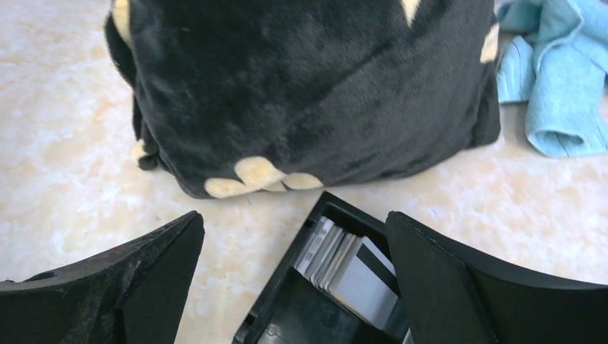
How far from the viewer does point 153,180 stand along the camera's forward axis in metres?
0.370

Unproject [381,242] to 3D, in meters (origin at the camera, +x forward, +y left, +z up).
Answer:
(0.268, -0.066, -0.059)

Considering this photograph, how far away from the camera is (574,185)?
364mm

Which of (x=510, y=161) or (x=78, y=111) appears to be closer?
(x=510, y=161)

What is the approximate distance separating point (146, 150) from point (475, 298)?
329 millimetres

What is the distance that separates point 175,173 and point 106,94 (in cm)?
22.7

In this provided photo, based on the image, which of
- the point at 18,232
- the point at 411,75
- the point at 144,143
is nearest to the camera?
the point at 411,75

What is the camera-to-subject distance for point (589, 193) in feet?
1.181

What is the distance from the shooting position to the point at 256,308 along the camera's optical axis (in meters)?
0.243

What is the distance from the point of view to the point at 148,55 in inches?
9.03

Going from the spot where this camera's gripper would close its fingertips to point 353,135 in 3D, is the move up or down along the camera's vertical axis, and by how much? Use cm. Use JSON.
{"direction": "up", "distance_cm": 4.9}

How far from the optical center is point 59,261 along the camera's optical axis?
33.4 centimetres

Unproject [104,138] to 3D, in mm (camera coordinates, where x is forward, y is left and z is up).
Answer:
(394, 256, 45)

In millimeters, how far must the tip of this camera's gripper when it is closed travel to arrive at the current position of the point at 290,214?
206

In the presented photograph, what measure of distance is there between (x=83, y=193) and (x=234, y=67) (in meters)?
0.287

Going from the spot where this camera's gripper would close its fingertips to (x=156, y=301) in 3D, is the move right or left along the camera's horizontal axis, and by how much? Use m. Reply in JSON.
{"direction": "left", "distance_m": 0.044}

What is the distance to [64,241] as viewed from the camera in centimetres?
34.2

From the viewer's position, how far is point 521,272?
7.8 cm

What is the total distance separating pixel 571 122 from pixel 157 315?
453 millimetres

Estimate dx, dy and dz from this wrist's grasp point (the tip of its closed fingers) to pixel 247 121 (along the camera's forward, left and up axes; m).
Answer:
(0.073, 0.037, 0.058)

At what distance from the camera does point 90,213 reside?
1.164ft

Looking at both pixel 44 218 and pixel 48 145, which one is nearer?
pixel 44 218

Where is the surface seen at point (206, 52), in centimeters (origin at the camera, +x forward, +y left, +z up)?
(20.2, 6.4, 8.0)

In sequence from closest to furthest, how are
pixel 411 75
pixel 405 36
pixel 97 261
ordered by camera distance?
1. pixel 97 261
2. pixel 405 36
3. pixel 411 75

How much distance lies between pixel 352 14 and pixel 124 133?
0.343m
